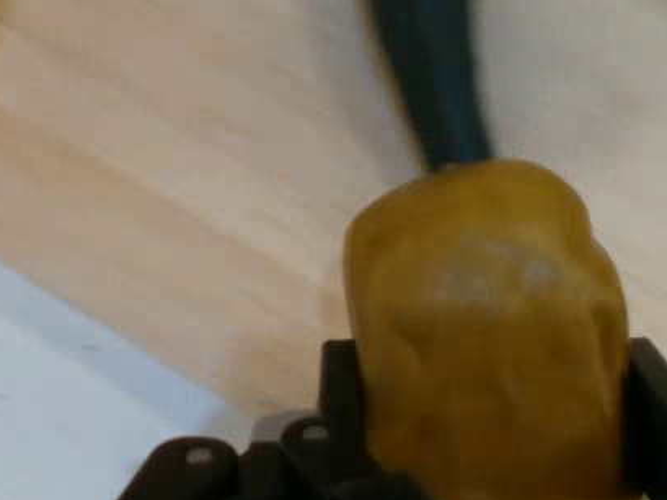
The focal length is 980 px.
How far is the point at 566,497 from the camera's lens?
0.526 ft

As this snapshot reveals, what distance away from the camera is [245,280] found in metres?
0.321

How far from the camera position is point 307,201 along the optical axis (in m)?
0.319

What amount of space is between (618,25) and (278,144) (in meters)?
0.113

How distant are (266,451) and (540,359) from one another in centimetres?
4.8

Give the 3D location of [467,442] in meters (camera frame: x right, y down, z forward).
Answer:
(0.021, 0.031, 0.160)

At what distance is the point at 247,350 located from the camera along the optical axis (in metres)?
0.319

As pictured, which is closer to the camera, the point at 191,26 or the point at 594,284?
the point at 594,284

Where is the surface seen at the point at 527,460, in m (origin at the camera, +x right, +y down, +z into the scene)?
(0.031, 0.033, 0.160)

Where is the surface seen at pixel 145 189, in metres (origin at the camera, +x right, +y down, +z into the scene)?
(-0.063, -0.020, 0.330)

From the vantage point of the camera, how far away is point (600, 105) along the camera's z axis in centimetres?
30.6

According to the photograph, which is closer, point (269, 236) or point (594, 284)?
point (594, 284)

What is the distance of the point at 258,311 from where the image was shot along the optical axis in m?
0.319

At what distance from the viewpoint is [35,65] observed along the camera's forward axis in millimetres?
341

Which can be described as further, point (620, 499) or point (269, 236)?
point (269, 236)

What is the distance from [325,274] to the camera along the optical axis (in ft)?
1.037

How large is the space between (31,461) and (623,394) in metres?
0.227

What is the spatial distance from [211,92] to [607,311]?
19.5cm

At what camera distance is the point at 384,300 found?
6.51 inches

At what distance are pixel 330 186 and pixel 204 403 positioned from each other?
3.23 inches
